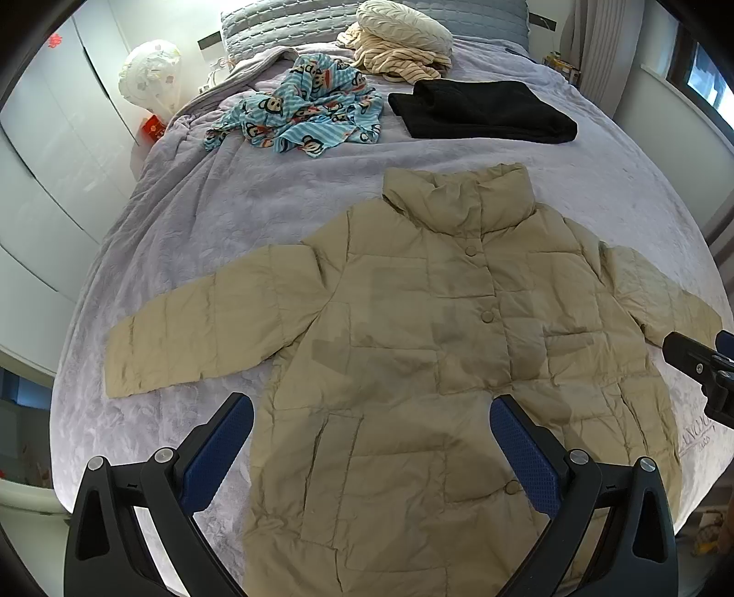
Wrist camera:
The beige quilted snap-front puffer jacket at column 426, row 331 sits 299 millimeters from the camera.
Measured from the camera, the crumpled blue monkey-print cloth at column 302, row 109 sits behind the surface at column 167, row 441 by 248 millimeters.
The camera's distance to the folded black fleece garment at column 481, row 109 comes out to 509 millimeters.
